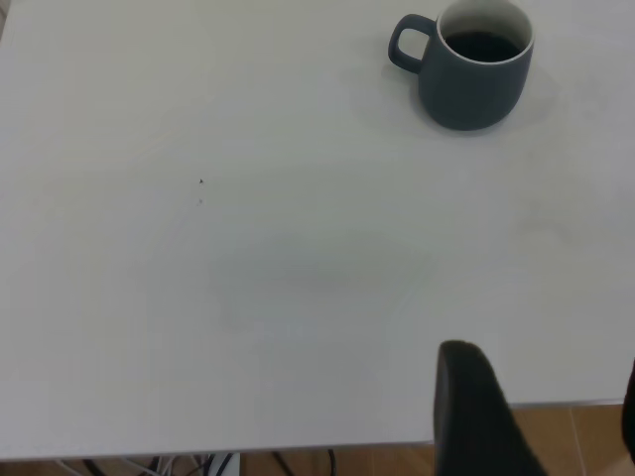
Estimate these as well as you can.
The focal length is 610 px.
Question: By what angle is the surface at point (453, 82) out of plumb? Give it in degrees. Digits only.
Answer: 3

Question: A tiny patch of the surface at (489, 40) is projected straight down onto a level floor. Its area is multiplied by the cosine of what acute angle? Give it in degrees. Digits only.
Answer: 64

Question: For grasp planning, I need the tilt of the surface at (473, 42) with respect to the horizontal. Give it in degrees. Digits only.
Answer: 59

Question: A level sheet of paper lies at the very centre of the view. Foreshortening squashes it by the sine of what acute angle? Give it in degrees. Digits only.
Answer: 65

